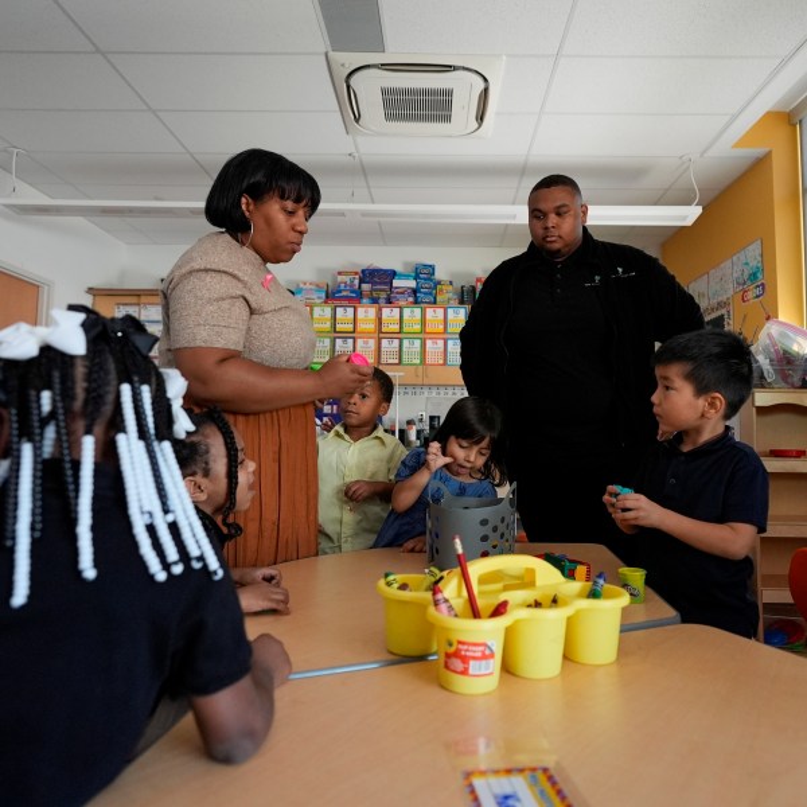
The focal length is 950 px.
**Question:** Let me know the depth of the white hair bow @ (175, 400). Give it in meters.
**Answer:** The camera is 1.206 meters from the white hair bow @ (175, 400).

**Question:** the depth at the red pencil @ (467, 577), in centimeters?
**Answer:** 134.1 centimeters.

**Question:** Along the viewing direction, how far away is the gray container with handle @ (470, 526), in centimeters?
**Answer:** Approximately 176.4 centimeters.

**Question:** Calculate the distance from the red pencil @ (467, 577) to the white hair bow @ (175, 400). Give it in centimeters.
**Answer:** The distance is about 47.5 centimeters.

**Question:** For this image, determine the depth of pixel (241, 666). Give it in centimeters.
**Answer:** I'd estimate 111.6 centimeters.

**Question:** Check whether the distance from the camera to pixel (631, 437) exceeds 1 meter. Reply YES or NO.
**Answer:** YES

